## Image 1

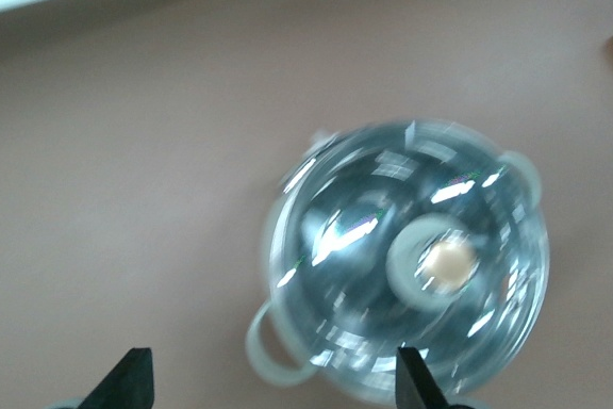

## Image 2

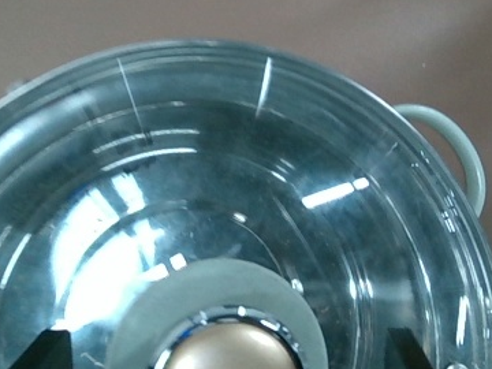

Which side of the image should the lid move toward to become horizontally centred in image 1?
left
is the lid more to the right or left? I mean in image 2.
left
